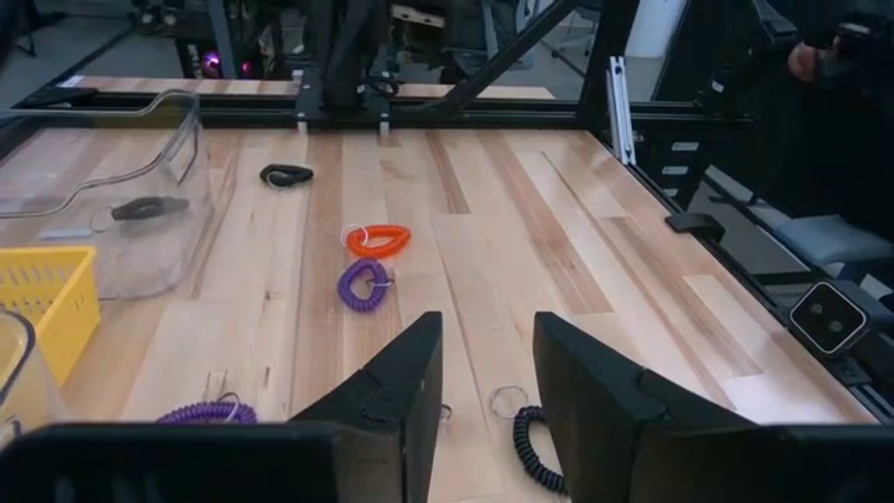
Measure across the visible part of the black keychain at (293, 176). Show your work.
Actual size ~ 5.7 cm
Endpoints: (260, 176), (312, 176)
Apparent size = 312 - 260 = 52 px
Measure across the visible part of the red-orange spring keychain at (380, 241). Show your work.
Actual size ~ 5.7 cm
Endpoints: (347, 241), (408, 241)
Apparent size = 408 - 347 = 61 px
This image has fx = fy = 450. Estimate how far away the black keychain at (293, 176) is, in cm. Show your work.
Depth = focal length * actual size / apparent size = 450 * 5.7 / 52 = 49.3 cm
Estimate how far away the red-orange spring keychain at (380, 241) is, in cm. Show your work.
Depth = focal length * actual size / apparent size = 450 * 5.7 / 61 = 42.0 cm
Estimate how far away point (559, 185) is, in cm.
55.0
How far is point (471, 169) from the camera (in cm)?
56.1
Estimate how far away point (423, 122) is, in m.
0.642
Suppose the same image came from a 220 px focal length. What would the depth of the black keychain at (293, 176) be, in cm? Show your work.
Depth = focal length * actual size / apparent size = 220 * 5.7 / 52 = 24.1 cm
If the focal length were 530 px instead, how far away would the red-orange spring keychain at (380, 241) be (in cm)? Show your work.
Depth = focal length * actual size / apparent size = 530 * 5.7 / 61 = 49.5 cm
